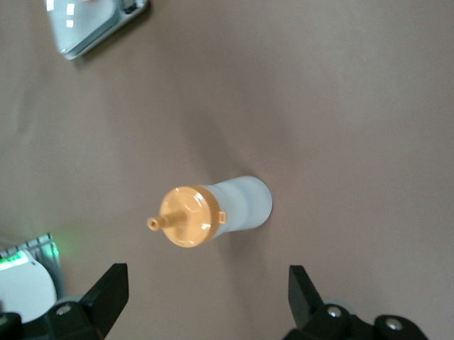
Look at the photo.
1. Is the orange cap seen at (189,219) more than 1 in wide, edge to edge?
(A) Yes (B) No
A
